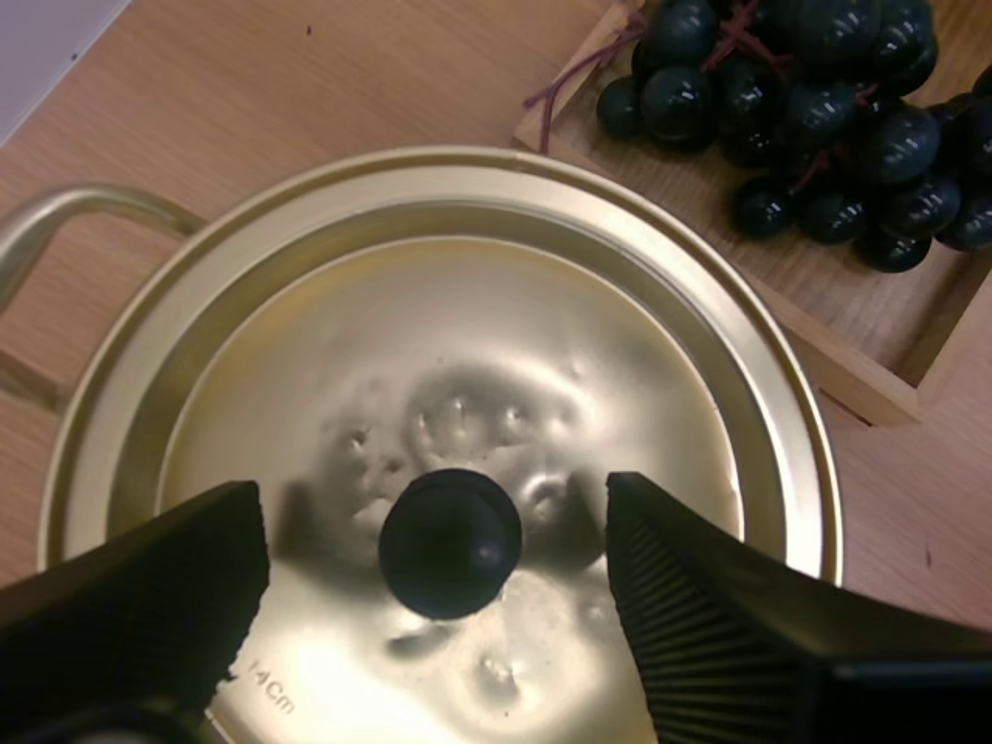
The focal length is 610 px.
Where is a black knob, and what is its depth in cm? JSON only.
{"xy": [453, 535], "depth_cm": 10.2}
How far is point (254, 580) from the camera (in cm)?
11.7
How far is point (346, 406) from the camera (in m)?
0.132
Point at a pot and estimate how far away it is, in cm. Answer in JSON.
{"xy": [405, 313], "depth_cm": 13.6}
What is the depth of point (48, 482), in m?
0.122
